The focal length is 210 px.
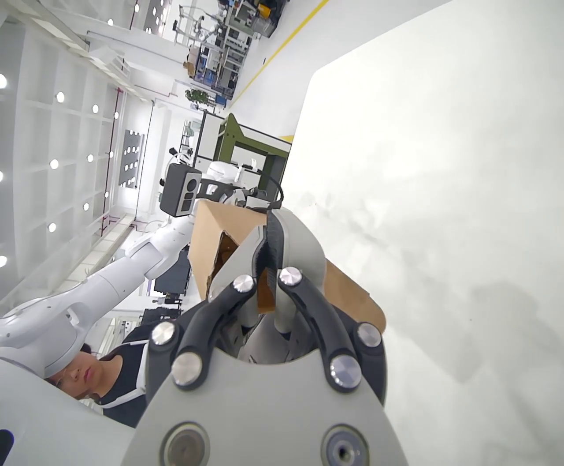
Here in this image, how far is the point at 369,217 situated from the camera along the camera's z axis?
34.7 cm

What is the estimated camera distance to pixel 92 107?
424.6 centimetres

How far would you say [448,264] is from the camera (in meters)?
0.230

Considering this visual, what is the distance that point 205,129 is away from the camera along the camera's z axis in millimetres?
1482

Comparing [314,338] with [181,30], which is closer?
[314,338]

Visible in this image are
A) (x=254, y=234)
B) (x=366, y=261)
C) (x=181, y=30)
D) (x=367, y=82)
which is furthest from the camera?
(x=181, y=30)

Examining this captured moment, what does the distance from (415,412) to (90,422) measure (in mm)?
425

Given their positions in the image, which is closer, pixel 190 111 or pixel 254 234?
pixel 254 234

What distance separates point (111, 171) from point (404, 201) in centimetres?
663.4

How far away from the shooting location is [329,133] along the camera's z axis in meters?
0.481

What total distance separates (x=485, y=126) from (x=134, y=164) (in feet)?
21.358

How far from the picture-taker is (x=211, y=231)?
0.605ft

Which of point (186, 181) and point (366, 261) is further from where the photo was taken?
point (366, 261)

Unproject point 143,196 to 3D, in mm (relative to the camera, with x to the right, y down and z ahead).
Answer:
(-3543, -600, 5433)

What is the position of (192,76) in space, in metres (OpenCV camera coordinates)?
(-1.684, -2.808, 4.006)

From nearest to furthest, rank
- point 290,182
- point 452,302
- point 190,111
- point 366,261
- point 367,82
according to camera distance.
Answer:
point 452,302, point 366,261, point 367,82, point 290,182, point 190,111

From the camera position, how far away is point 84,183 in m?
4.431

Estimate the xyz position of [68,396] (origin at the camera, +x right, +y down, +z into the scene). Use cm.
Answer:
(-30.5, 25.9, 26.1)

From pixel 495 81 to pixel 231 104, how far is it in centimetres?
500.0

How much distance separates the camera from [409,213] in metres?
0.285

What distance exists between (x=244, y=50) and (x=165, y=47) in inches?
57.54

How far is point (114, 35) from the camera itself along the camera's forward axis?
11.042 ft

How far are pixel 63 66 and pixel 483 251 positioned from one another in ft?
18.741
